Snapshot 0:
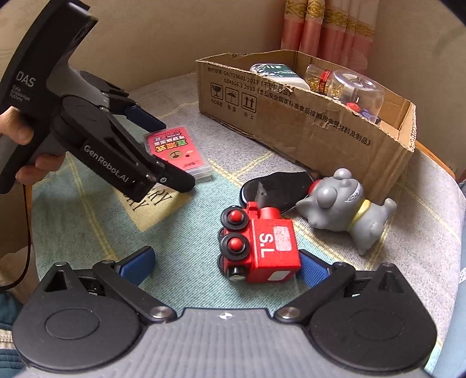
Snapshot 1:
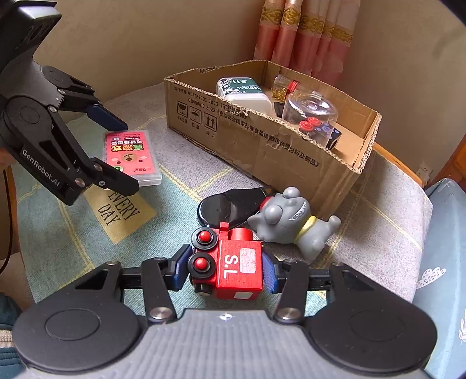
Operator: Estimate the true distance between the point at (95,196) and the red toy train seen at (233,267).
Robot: Just about 18 cm.
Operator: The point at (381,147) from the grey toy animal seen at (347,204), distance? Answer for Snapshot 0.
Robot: About 6 cm, straight-line.
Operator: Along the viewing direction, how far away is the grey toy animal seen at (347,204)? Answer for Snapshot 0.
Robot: Around 14 cm.
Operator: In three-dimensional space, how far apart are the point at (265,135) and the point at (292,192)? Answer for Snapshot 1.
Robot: Just about 6 cm.
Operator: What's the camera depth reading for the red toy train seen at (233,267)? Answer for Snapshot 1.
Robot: 12 cm or so.
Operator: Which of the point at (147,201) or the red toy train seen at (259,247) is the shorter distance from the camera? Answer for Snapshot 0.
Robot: The nearer one is the red toy train seen at (259,247).
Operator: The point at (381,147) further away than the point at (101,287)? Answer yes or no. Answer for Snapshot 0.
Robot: yes
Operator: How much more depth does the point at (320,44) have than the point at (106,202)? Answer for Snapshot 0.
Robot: My estimate is 30 cm.
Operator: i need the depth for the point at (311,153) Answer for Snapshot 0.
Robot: Its depth is about 19 cm.
